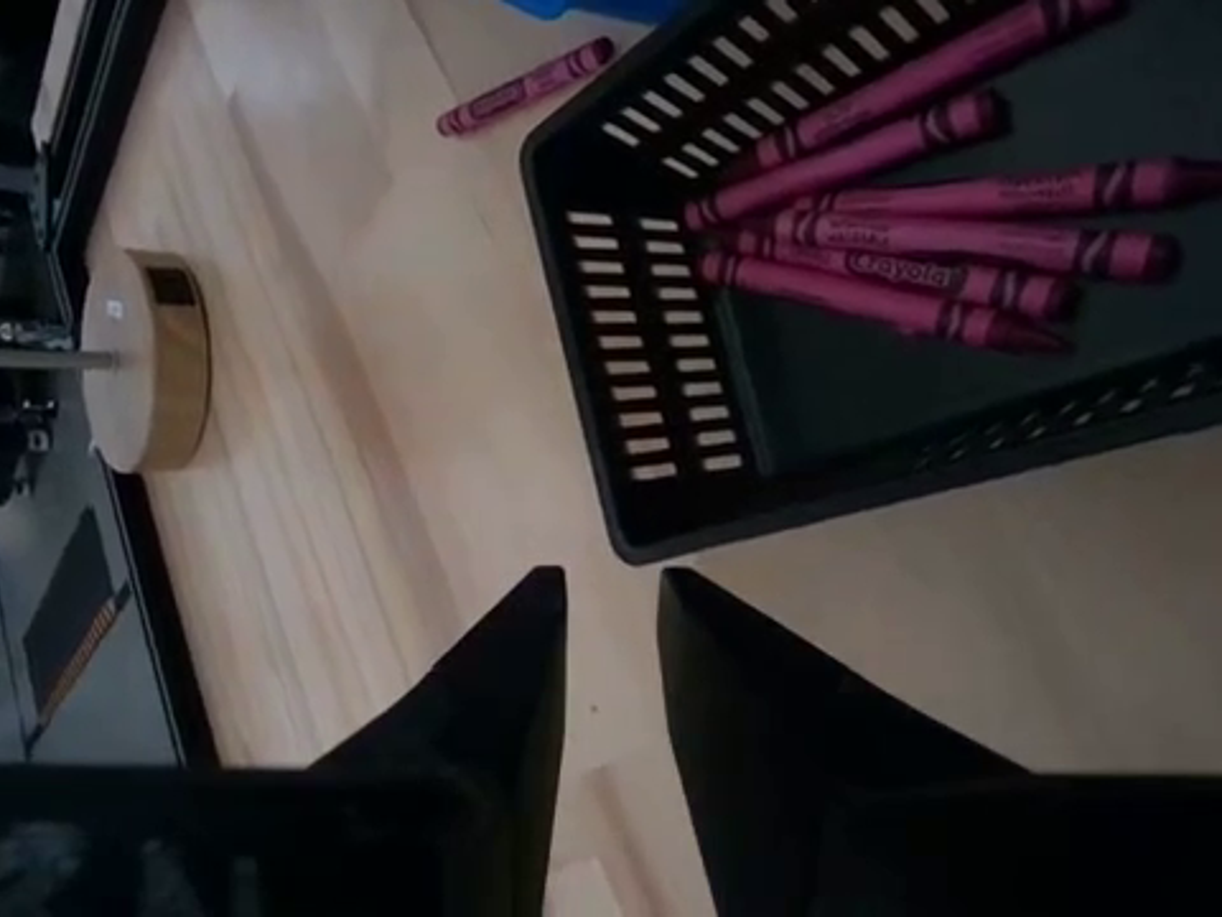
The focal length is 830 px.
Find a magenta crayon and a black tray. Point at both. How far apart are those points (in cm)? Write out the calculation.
Magenta crayon: at (933, 317), depth: about 18.7 cm
Black tray: at (854, 419), depth: about 20.7 cm
Offset across the image: about 2.5 cm
Depth offset = 20.7 - 18.7 = 2.0 cm
Straight-line distance = sqrt(offset across the image^2 + depth offset^2) = sqrt(2.5^2 + 2.0^2) = 3.2 cm
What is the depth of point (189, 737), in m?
0.505
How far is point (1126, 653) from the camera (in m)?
0.169
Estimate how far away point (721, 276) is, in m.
0.225
